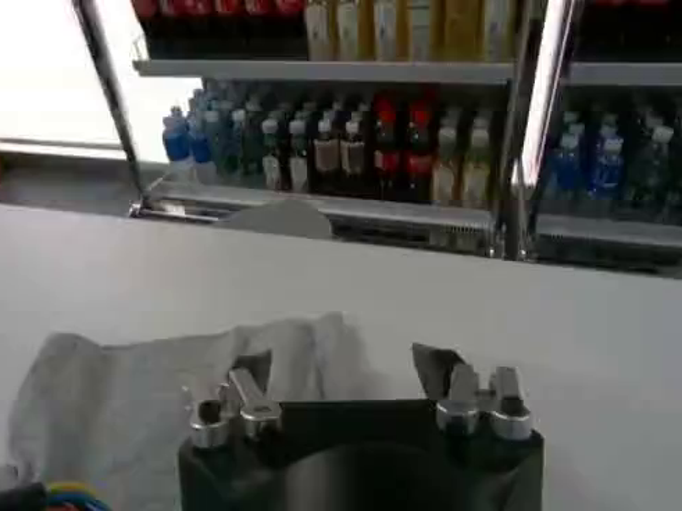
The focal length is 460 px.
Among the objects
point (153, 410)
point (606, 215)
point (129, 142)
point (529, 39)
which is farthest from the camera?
point (129, 142)

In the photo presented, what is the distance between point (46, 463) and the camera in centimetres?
21.2

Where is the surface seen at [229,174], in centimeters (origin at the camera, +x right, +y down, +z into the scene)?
(-30.0, -21.9, 124.2)

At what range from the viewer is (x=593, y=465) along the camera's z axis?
0.199 metres

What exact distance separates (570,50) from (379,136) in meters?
0.411

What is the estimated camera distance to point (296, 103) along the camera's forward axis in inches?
48.68

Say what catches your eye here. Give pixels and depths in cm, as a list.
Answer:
- sleeve (149, 396): 24.1 cm

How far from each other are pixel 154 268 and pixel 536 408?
0.865ft

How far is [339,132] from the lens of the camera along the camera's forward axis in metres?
1.106

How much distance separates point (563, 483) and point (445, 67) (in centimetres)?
88.2

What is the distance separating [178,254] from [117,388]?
12.3 cm

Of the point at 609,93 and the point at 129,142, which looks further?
the point at 129,142

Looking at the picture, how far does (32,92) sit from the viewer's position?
212.3 cm

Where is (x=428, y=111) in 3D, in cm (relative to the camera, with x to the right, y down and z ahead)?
(19.3, -31.7, 102.6)

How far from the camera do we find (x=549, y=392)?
0.754ft

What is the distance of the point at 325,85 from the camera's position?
49.03 inches

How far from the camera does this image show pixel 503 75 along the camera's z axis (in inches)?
36.06

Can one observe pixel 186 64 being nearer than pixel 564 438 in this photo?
No
